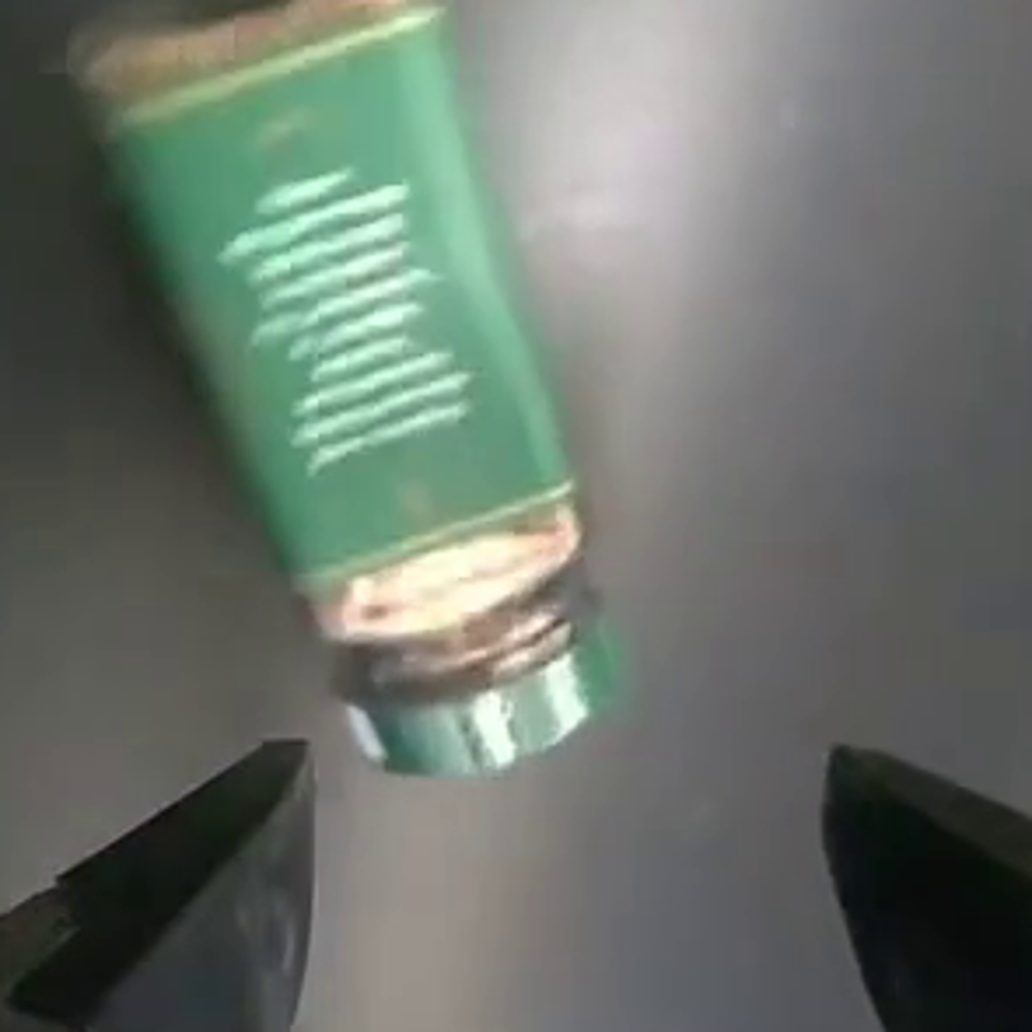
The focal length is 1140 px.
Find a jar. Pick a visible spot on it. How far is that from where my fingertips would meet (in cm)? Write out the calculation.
Where the fingertips would meet: pixel (584, 790), depth ≈ 10.9 cm
Jar: pixel (355, 348), depth ≈ 13.4 cm
Ahead = object depth − fingertip depth = 13.4 − 10.9 = 2.5 cm
Right of the fingertips ≈ -2.5 cm
Down from the fingertips ≈ -4.8 cm
Distance = √(ahead² + right² + down²) = √(2.5² + (-2.5)² + (-4.8)²) = 6.0 cm
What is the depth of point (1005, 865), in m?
0.077
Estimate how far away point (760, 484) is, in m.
0.197
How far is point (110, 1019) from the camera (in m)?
0.063
